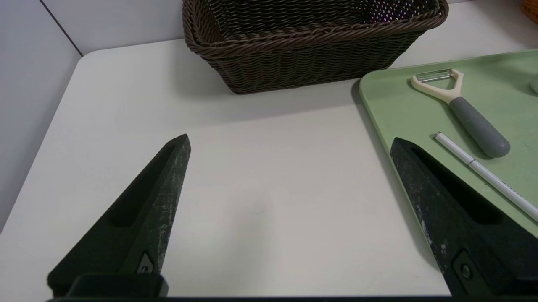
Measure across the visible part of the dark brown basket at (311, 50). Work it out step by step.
True span ≈ 26.6 cm
Opposite edges: (188, 47), (408, 47)
Span in pixels = 408 − 188 = 220 px
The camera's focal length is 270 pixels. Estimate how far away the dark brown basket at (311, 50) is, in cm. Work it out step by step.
Distance from the camera = focal length × true span ÷ span in pixels = 270 × 26.6 ÷ 220 = 32.6 cm
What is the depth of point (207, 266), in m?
0.252
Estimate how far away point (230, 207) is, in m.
0.285
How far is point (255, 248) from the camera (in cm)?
25.8
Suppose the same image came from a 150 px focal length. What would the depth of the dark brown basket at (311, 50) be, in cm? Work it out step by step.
Distance from the camera = focal length × true span ÷ span in pixels = 150 × 26.6 ÷ 220 = 18.1 cm
